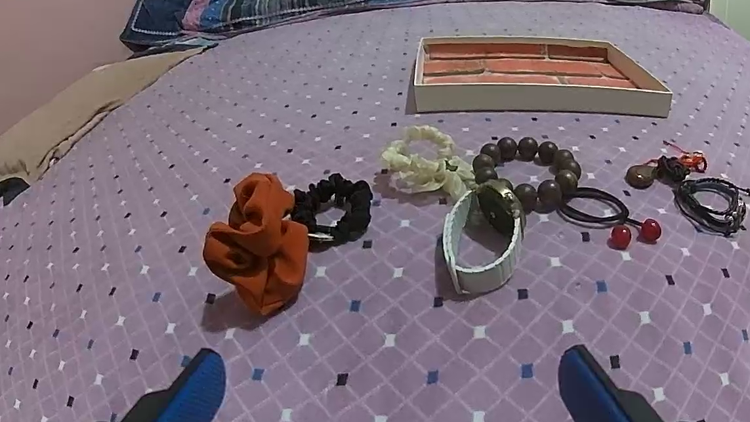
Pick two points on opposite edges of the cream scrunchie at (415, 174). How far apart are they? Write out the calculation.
Real size ≈ 6.0 cm
Opposite edges: (397, 187), (454, 148)
Apparent size = sqrt((454 - 397)^2 + (187 - 148)^2) = 69 px
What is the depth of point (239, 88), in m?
0.668
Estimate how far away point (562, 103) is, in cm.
42.9
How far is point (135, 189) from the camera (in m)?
0.409
